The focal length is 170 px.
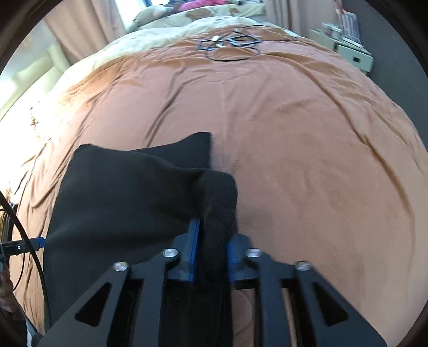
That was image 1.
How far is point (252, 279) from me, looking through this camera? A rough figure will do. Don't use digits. six centimetres
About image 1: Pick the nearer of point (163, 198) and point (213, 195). point (213, 195)
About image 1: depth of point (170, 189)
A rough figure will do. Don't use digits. sixteen centimetres
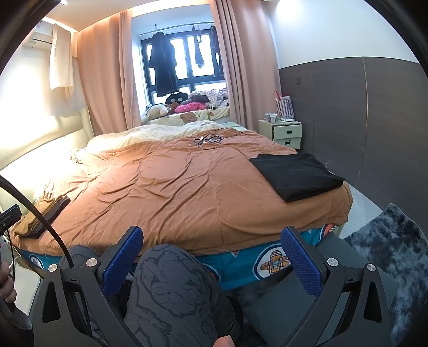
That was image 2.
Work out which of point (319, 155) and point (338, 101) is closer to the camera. point (338, 101)
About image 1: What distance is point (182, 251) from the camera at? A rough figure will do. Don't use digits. eight centimetres
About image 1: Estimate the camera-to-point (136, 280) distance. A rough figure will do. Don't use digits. six centimetres
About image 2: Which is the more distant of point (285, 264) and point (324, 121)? point (324, 121)
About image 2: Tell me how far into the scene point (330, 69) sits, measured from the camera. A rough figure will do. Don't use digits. one hundred five centimetres
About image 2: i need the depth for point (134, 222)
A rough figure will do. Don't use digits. forty-one centimetres
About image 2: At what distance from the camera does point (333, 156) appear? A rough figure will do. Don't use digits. one hundred thirty-six centimetres
